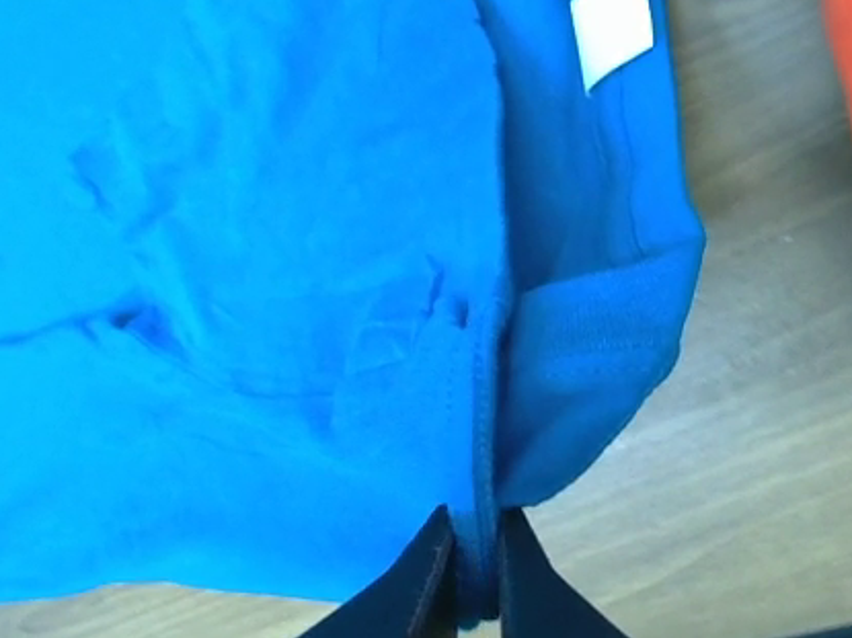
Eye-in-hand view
Point to a white neck tag, then give the depth in centimeters. If it isn't there, say None.
(x=614, y=19), 20.1 centimetres
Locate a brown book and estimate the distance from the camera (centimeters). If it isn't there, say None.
None
